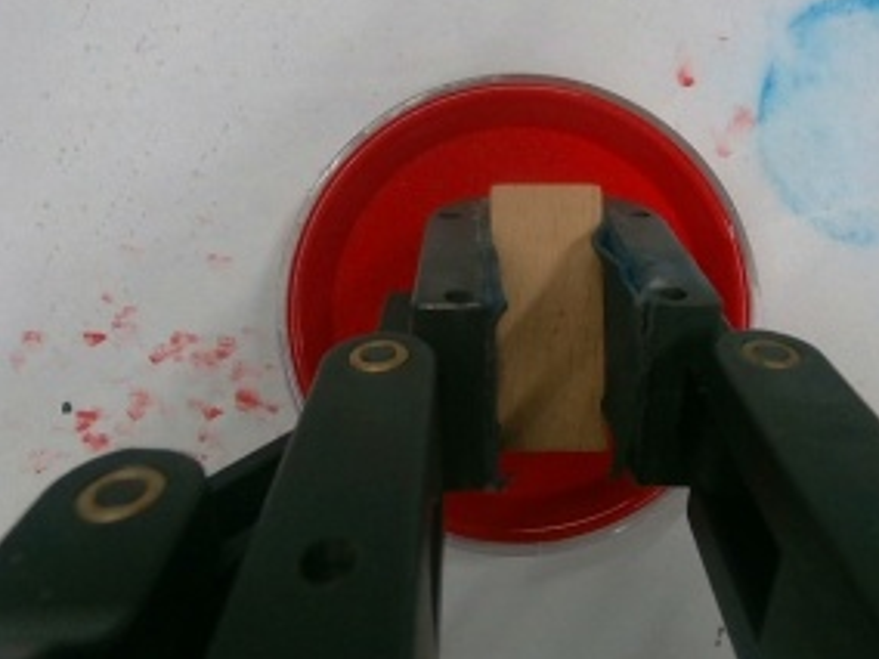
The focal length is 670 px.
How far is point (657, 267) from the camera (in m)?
0.087
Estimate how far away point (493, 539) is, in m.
0.107
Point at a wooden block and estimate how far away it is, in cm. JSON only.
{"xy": [543, 215], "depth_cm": 9.8}
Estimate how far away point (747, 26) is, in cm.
12.8
